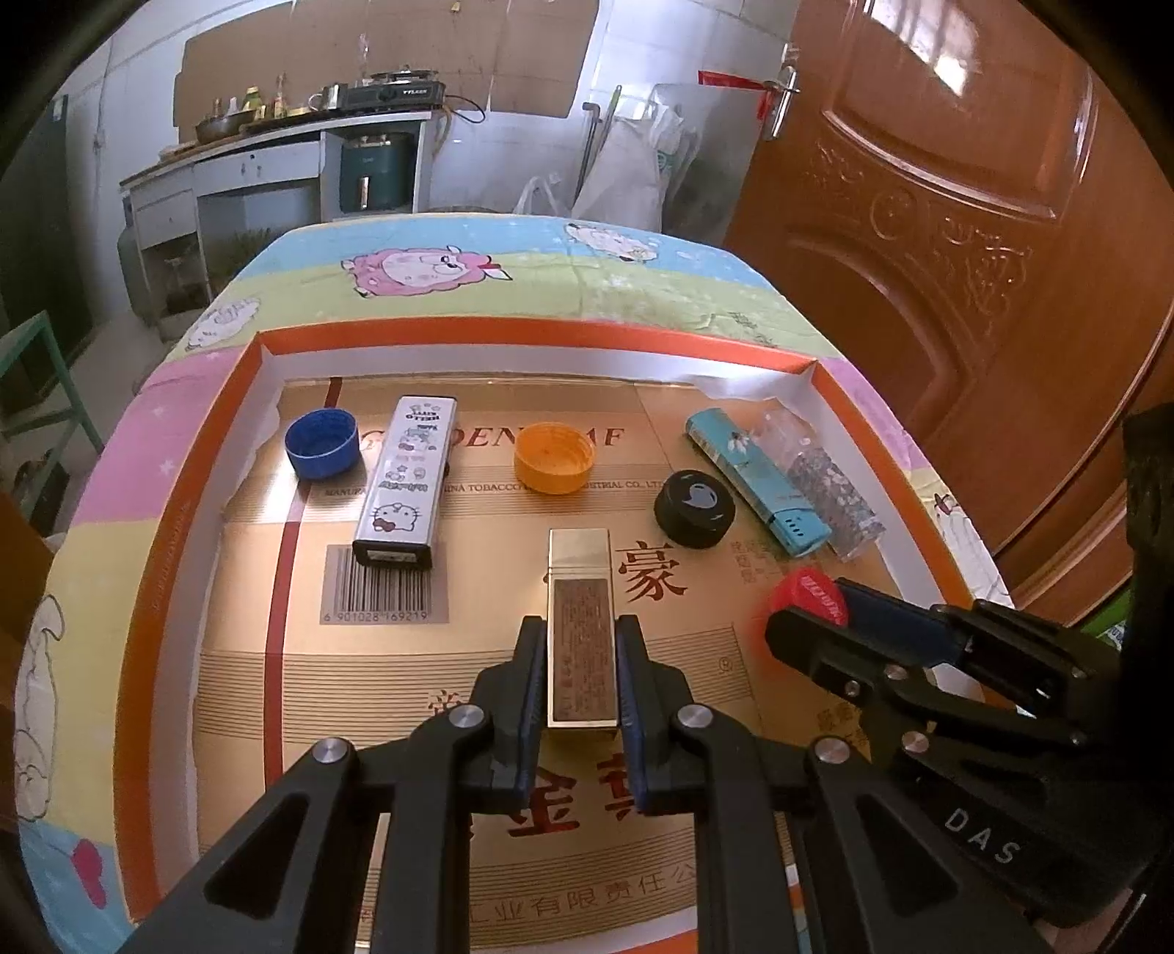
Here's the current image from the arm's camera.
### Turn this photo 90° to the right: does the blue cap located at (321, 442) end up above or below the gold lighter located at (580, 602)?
above

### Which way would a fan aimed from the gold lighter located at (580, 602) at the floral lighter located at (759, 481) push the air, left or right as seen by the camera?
right

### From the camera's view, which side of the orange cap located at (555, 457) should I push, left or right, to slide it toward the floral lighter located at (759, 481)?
left

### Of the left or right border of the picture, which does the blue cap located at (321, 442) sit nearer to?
left

